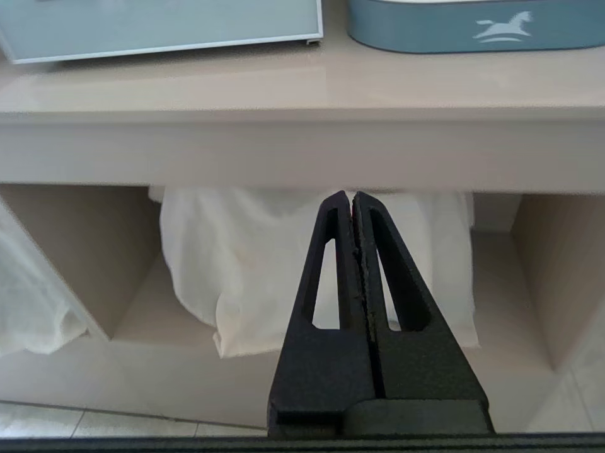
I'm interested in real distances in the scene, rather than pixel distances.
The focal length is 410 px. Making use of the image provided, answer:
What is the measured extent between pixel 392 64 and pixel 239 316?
50.3cm

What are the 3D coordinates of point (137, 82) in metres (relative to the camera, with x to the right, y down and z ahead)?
(-0.182, -0.160, 0.460)

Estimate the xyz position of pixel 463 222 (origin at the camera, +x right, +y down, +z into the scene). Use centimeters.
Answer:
(25.0, -0.6, 62.8)

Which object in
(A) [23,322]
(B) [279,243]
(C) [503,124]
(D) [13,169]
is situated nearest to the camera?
(C) [503,124]

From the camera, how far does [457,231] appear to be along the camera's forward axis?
0.634 meters

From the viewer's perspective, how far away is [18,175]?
0.514 meters

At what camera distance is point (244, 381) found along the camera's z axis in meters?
0.828

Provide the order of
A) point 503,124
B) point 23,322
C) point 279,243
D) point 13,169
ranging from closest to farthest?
point 503,124
point 13,169
point 279,243
point 23,322

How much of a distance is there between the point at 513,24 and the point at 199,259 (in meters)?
0.561

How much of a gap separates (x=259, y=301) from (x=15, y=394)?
0.840m

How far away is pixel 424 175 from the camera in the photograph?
1.396ft

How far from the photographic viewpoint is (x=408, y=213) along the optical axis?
58.1cm

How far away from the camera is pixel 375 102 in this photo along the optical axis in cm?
38.3

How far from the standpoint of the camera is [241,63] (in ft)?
1.555

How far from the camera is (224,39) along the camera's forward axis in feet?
1.563

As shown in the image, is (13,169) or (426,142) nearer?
(426,142)

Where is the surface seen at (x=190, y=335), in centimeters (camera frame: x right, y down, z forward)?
(-21.4, 20.9, 79.1)

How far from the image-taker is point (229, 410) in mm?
958

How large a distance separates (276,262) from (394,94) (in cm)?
36.9

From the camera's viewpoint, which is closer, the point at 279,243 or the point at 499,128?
the point at 499,128

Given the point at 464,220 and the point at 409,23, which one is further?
the point at 464,220

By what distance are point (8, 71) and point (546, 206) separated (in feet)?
2.769

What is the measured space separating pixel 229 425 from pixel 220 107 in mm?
874
